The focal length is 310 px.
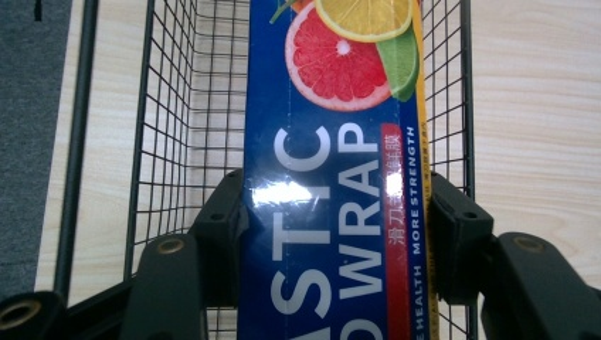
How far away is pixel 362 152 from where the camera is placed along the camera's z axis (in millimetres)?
69

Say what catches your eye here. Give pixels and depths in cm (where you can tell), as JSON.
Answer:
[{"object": "wire basket", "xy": [170, 142]}, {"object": "blue plastic wrap box", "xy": [333, 177], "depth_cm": 6.9}]

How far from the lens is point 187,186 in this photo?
0.642 feet

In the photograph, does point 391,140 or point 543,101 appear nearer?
point 391,140

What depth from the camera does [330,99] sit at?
7.1cm

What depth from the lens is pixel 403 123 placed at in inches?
2.77

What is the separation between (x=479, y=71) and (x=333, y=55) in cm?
20.9

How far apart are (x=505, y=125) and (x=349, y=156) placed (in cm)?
21.7

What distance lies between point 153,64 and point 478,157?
0.783 feet

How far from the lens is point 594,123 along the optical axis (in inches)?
9.36

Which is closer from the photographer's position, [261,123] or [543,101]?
[261,123]

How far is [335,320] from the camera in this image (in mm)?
65

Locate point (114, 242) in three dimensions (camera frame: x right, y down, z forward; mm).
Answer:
(-116, 46, 192)

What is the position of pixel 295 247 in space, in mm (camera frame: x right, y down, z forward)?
(-1, 17, 67)

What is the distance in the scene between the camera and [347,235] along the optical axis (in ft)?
0.220

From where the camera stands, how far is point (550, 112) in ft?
0.769

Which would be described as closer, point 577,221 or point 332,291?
point 332,291
